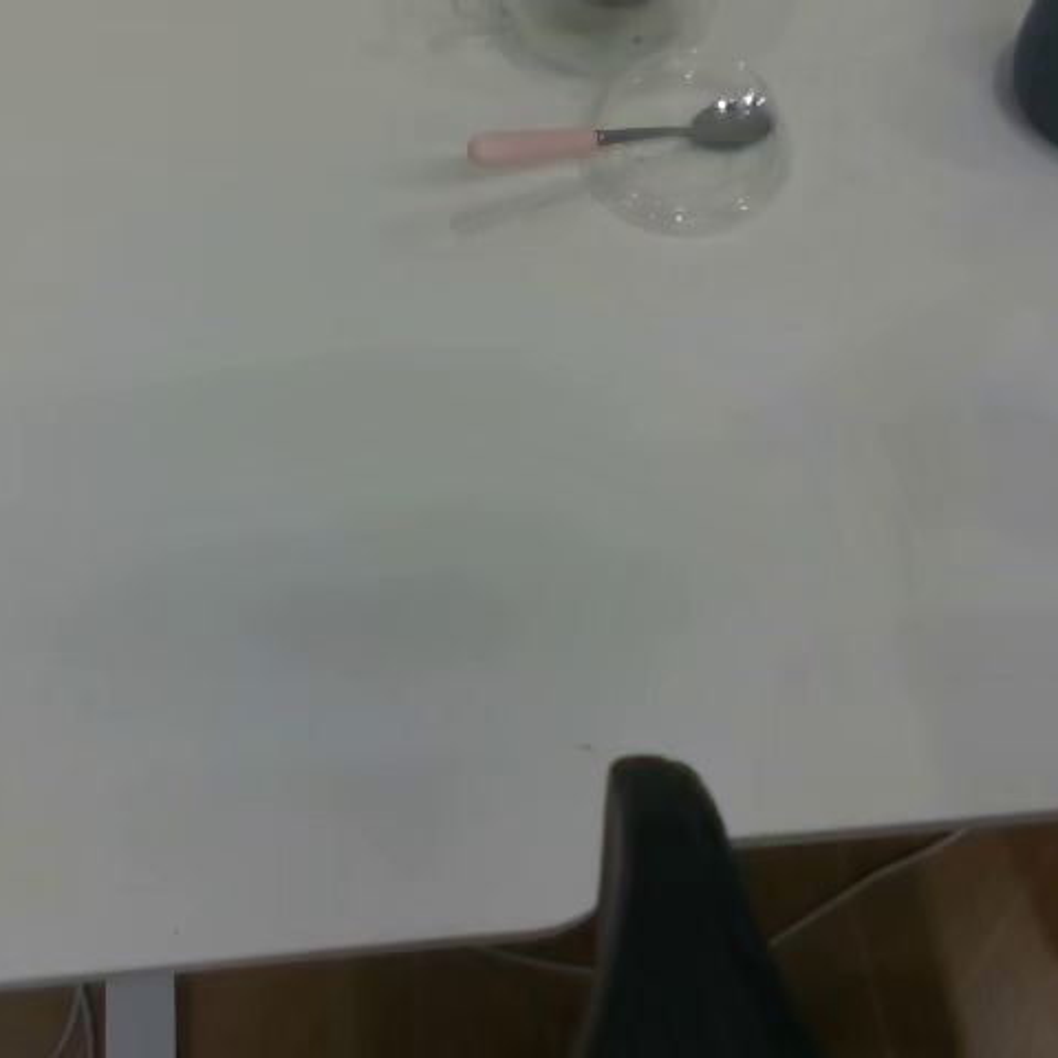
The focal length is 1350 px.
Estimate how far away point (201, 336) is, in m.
0.547
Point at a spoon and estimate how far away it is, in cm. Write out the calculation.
Pixel: (739, 122)
Edges: (469, 144), (772, 120)
Apparent size = √((772 − 469)² + (144 − 120)²) = 304 px
Actual size ≈ 13.0 cm
Depth = focal length × actual size / apparent size = 1350 × 13.0 / 304 = 57.7 cm
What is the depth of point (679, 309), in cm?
54.7
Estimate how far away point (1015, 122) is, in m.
0.580
